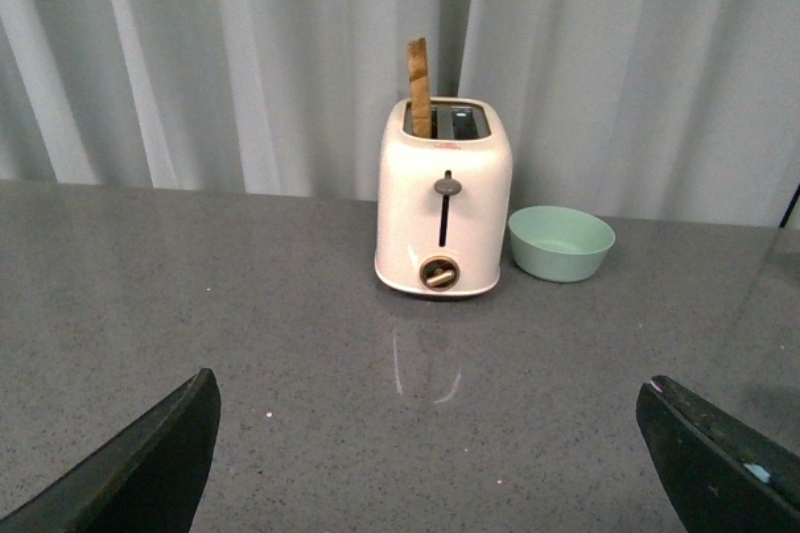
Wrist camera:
how far sideways is the cream toaster from the tool tip
(Unit: centimetres) Reply in plain English.
The sideways correction needed to align the end effector with the cream toaster is 5.1 cm to the right.
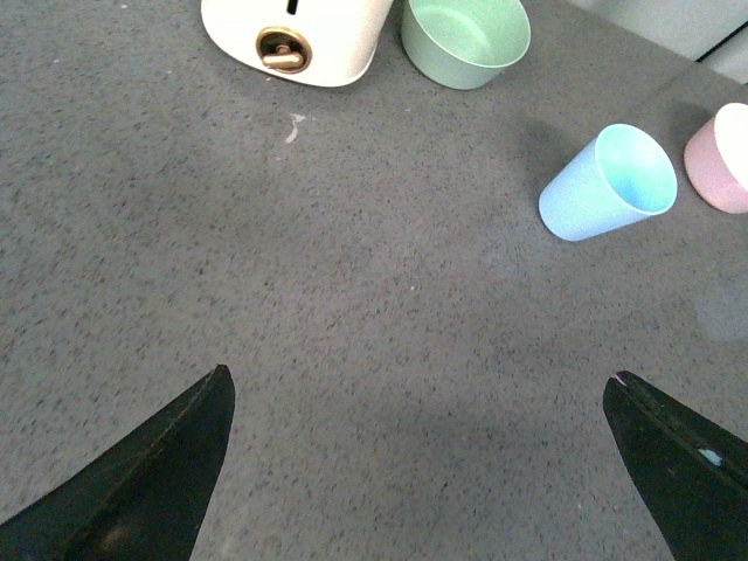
how far sideways is the smooth pale green bowl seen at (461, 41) from the tool tip
(Unit: centimetres) Reply in plain English.
The sideways correction needed to align the end effector with the smooth pale green bowl is 7.5 cm to the right.
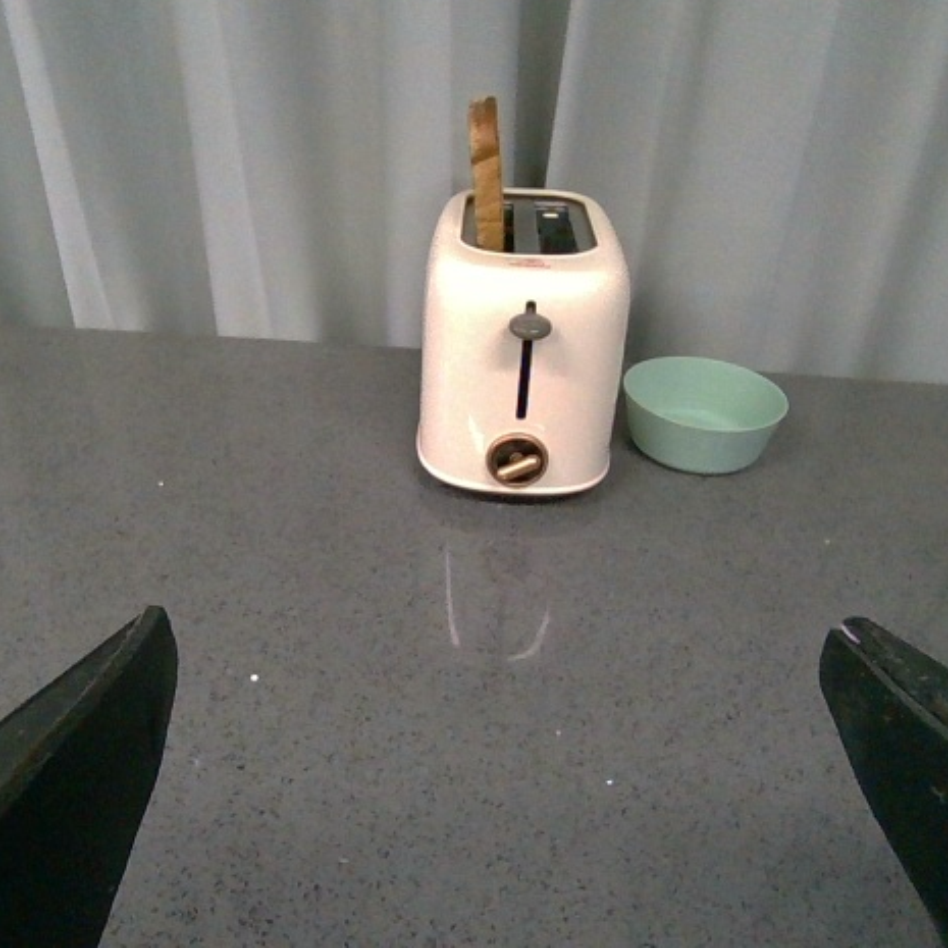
how far sideways is the cream toaster from the tool tip
(Unit: centimetres) Reply in plain English.
The sideways correction needed to align the end effector with the cream toaster is 5.3 cm to the right.
